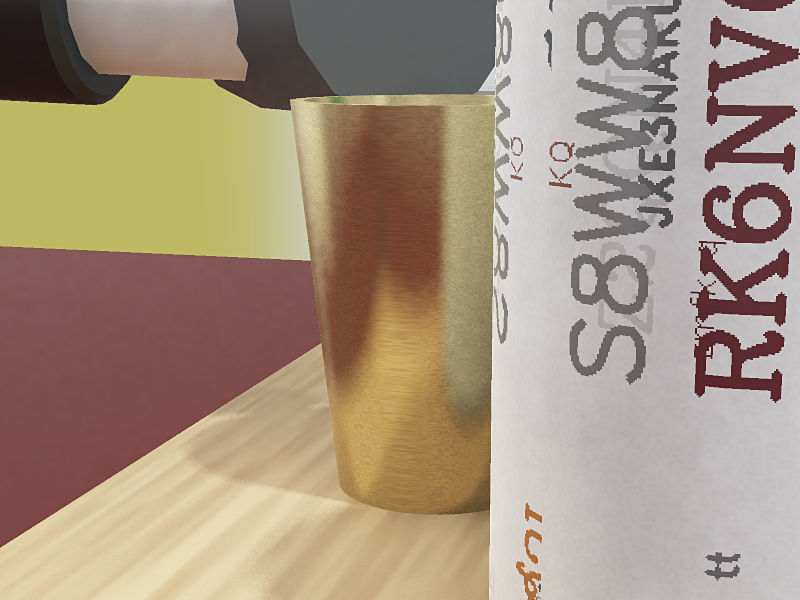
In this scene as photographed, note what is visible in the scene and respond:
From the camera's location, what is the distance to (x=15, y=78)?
1.164 ft

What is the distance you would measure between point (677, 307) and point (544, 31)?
0.143 feet

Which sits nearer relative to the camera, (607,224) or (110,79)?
(607,224)

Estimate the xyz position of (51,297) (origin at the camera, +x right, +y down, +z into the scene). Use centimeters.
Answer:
(-124.2, -0.9, 451.0)

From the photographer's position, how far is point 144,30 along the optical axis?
0.343m

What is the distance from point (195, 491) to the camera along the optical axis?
301 mm

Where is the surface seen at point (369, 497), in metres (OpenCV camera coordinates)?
(-0.007, 0.045, 0.291)

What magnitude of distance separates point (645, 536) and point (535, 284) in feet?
0.130

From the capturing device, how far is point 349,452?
0.293 meters

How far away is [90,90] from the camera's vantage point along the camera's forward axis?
363 millimetres

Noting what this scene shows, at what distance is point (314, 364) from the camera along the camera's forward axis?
0.423 meters

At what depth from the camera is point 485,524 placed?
28.0cm

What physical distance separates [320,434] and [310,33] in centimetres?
10.8

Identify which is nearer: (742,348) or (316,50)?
(742,348)

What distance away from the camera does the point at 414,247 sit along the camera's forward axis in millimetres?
268

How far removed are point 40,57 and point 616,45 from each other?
0.721 ft

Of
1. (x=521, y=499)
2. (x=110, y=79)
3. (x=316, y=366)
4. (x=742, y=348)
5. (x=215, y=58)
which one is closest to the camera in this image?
(x=742, y=348)
